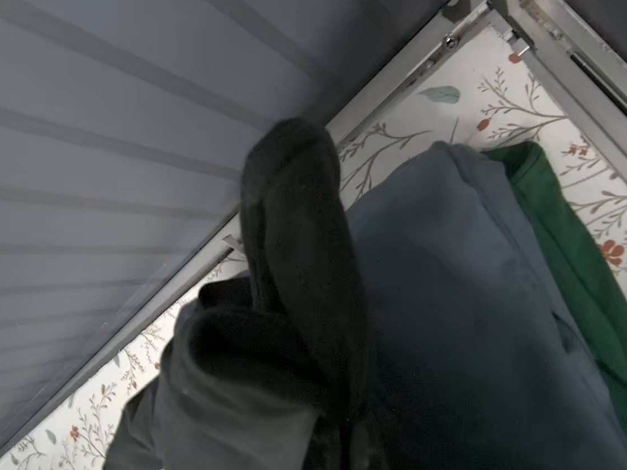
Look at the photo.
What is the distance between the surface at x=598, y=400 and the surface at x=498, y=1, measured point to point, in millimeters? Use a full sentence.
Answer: The distance separating the surface at x=598, y=400 and the surface at x=498, y=1 is roughly 241 mm.
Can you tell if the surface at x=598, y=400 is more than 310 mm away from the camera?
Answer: no
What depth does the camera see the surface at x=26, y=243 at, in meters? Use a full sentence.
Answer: The depth of the surface at x=26, y=243 is 0.284 m.
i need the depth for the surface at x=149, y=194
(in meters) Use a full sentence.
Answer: In this image, the depth of the surface at x=149, y=194 is roughly 0.299 m.
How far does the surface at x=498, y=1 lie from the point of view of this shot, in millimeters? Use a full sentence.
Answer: Looking through the camera, the surface at x=498, y=1 is about 247 mm away.
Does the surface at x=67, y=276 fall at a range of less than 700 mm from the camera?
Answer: yes
